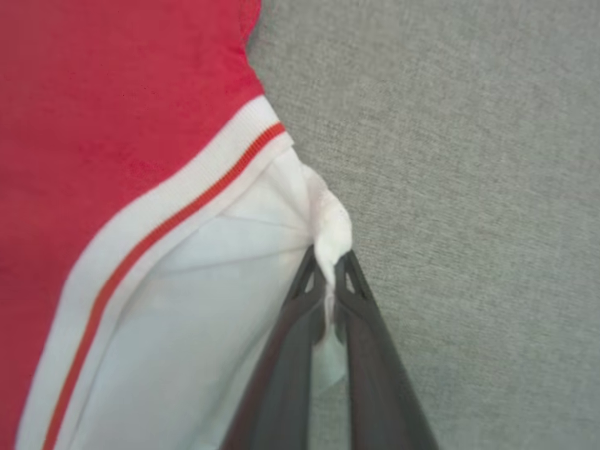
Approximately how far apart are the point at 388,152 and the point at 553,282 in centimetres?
9.9

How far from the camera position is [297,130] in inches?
4.41

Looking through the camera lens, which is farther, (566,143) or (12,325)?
(566,143)

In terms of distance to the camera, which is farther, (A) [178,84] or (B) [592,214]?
(B) [592,214]

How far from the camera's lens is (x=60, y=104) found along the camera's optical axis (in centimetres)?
10.1

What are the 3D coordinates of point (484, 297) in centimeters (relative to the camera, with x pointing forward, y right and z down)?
(12.5, 7.9, 3.1)

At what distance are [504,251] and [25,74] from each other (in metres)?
0.19

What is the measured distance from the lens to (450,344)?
0.12 m

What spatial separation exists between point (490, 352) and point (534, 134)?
0.10 metres

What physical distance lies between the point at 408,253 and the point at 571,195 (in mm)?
88

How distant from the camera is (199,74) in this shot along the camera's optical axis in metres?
0.11

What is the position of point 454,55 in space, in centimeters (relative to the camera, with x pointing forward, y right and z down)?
(12.2, 6.4, -7.0)

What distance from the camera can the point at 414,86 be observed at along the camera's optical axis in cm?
11.9

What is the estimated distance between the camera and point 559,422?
0.14 meters

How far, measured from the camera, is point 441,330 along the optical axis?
0.404 feet

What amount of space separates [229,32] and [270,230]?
0.229ft

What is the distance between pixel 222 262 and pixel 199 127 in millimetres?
48

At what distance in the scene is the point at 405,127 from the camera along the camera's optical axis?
0.388 ft

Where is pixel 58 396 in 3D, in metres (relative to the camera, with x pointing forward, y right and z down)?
(0.105, -0.082, 0.058)

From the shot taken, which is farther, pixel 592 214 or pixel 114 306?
pixel 592 214

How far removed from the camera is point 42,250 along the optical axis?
0.10m
